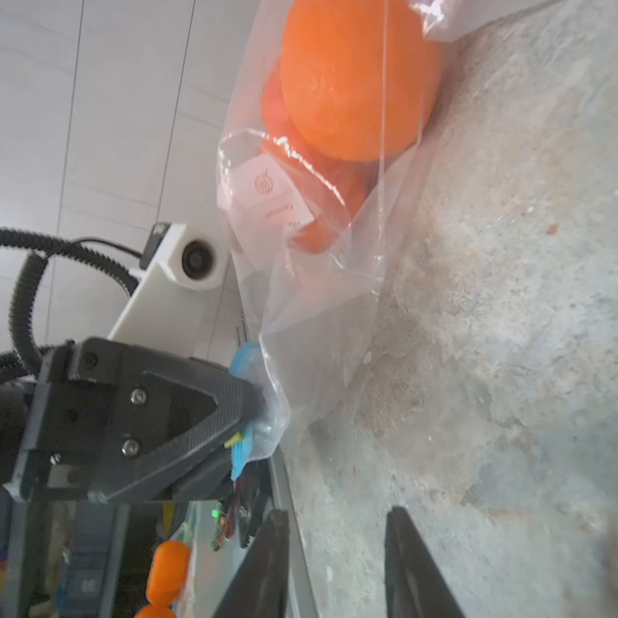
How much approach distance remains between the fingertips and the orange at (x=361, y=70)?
13.2 cm or so.
